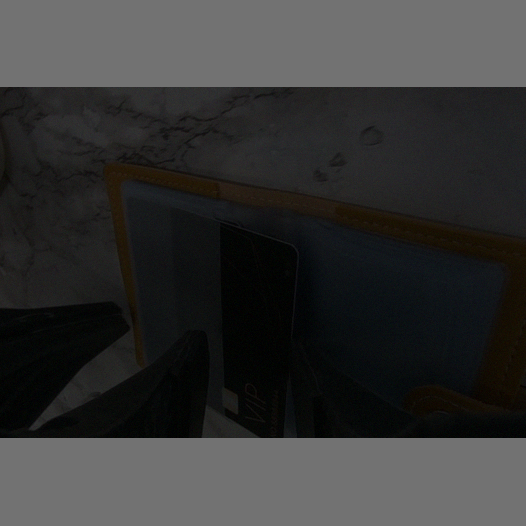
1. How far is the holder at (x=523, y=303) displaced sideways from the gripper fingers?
right by 71 millimetres
